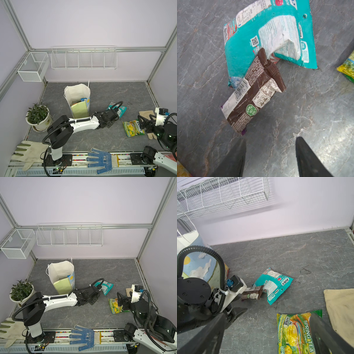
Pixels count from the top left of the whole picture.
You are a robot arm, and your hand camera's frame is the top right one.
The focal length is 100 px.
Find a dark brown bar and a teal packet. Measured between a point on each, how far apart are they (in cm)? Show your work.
Dark brown bar: at (252, 94), depth ~ 13.1 cm
Teal packet: at (268, 42), depth ~ 13.3 cm
Difference in the image plane ~ 6.8 cm
Depth difference = 13.3 - 13.1 = 0.2 cm
Distance = sqrt(difference in the image plane**2 + depth difference**2) = sqrt(6.8**2 + 0.2**2) = 6.8 cm
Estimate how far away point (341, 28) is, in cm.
16.5
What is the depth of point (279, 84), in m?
0.126
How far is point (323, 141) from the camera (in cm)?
14.4
